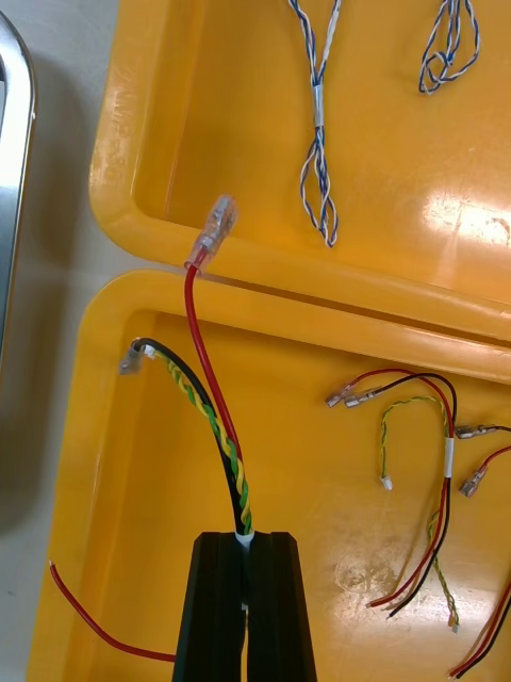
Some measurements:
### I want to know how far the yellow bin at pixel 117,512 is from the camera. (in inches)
9.3

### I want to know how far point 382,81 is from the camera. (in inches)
8.2

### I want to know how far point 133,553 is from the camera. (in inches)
9.5

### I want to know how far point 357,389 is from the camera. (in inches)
9.2

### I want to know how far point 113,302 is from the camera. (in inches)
6.1

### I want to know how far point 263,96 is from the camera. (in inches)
8.1

